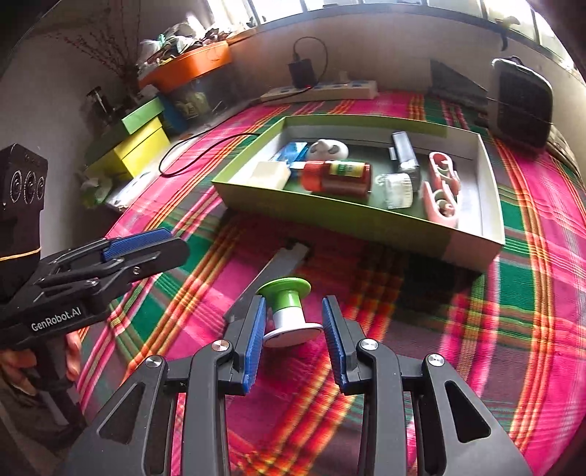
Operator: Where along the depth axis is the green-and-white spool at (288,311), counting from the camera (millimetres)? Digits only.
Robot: 114
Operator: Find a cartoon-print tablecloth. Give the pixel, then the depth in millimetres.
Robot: No cartoon-print tablecloth in view.
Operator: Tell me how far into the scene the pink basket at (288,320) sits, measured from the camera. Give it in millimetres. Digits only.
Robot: Not found.
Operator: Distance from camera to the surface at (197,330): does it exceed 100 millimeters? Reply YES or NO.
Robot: YES.
